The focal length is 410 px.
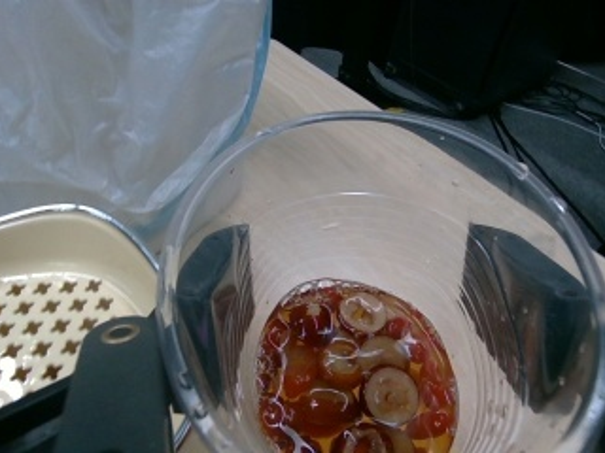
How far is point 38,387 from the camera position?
164mm

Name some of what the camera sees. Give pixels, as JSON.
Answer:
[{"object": "cup", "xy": [490, 236]}]

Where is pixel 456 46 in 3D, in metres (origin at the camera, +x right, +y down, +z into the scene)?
(0.593, -0.694, 1.542)

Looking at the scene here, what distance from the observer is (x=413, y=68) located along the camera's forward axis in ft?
5.625

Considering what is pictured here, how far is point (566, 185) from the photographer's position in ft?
4.683

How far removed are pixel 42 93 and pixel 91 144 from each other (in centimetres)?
3.8

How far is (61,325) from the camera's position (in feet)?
0.610

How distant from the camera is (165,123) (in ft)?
0.802

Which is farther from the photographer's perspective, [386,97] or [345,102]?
[386,97]

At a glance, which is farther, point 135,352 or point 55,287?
point 55,287

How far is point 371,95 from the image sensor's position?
1742 millimetres

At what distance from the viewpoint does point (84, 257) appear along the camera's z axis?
20.1cm

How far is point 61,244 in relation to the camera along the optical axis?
0.652ft

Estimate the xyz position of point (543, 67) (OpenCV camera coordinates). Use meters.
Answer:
(1.086, -0.720, 1.784)

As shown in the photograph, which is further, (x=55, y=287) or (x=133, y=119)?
(x=133, y=119)

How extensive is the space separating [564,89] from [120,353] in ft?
7.769

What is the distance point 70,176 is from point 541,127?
189.7 cm

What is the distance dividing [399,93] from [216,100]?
5.381 feet
